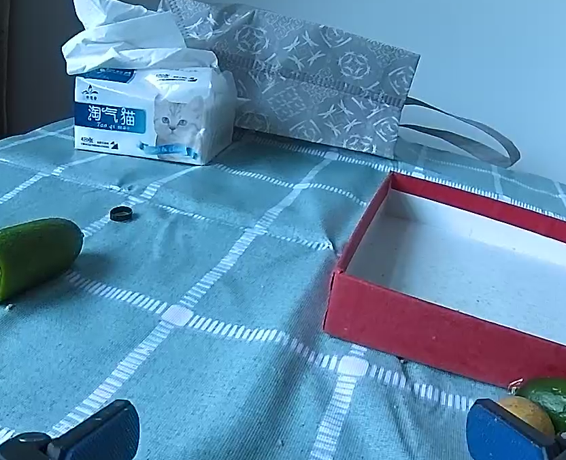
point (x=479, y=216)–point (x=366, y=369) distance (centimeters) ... 20.7
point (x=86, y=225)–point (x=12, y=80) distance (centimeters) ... 86.2
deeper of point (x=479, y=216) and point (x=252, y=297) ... point (x=479, y=216)
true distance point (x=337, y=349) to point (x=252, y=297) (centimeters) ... 5.6
